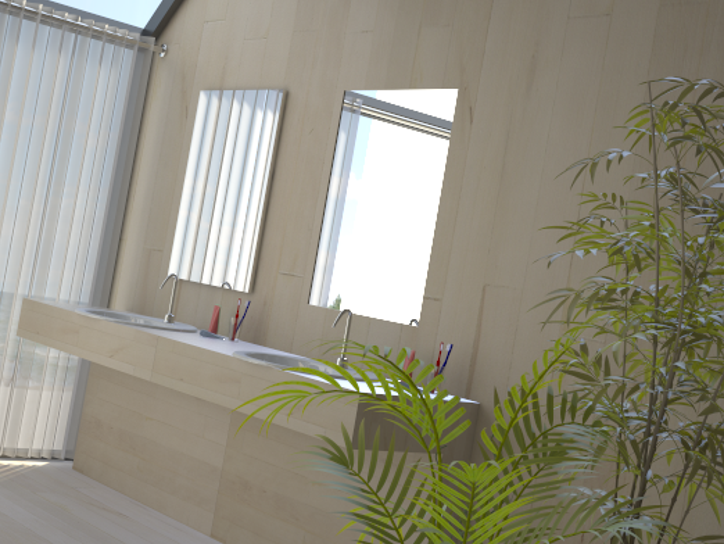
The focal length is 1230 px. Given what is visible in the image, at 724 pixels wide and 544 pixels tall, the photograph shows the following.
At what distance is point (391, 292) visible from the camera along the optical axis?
4.52 metres

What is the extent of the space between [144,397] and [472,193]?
197 cm

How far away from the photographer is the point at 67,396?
5904 mm

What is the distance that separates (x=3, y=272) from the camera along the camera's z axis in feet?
18.4

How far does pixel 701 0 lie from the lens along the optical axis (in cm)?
364

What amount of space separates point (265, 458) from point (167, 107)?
200 centimetres

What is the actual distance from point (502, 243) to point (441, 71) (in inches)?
29.4

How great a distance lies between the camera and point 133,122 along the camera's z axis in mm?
5945

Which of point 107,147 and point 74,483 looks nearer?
point 74,483

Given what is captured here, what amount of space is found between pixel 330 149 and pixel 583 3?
1304mm

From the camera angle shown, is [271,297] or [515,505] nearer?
[515,505]

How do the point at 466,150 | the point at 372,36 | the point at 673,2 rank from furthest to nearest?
the point at 372,36 → the point at 466,150 → the point at 673,2

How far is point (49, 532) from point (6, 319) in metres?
1.39

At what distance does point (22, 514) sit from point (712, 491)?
2792 mm

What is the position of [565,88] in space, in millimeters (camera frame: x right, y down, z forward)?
(666, -603, 4002)

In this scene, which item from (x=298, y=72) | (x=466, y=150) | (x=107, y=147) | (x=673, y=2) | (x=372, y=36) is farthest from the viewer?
(x=107, y=147)

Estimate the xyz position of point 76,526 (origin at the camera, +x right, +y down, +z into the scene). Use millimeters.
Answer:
(-1089, 971, 4737)

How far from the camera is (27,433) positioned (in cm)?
578

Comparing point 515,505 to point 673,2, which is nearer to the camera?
point 515,505

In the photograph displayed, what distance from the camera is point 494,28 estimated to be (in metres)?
4.29

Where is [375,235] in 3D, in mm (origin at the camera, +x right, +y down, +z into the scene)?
(50, -140, 4631)

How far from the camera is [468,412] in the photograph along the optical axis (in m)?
4.07

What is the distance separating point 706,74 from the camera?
359 centimetres
